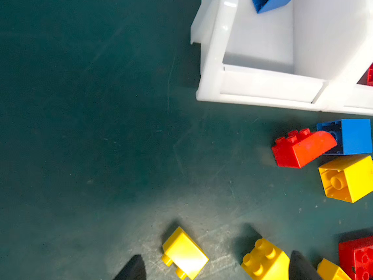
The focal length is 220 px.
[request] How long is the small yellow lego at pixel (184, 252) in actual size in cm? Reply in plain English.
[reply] About 3.4 cm.
